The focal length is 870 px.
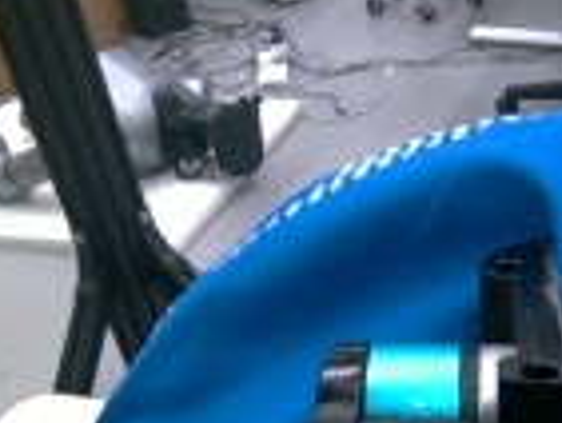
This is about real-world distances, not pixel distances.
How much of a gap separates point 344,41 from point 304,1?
0.490m

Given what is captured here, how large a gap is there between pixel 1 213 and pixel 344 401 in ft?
7.032

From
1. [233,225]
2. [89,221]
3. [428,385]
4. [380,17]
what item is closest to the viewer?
[428,385]

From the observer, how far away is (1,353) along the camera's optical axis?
5.599 feet

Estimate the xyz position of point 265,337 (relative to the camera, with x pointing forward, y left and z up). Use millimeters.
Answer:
(146, 2, -21)

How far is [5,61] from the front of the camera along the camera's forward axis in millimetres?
1193

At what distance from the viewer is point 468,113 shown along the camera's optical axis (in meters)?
2.234

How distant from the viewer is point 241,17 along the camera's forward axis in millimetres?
3154

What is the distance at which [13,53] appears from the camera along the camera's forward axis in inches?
46.32

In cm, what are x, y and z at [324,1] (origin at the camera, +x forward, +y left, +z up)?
(320.6, -17.1, 74.8)

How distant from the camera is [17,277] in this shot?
1929 mm

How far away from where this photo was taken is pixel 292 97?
2495mm

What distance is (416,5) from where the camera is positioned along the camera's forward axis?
9.664ft

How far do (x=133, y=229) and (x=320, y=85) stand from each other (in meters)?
1.346

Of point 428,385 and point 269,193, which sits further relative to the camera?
point 269,193

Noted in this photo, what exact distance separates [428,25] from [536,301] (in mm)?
2854

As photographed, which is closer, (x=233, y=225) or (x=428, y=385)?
(x=428, y=385)
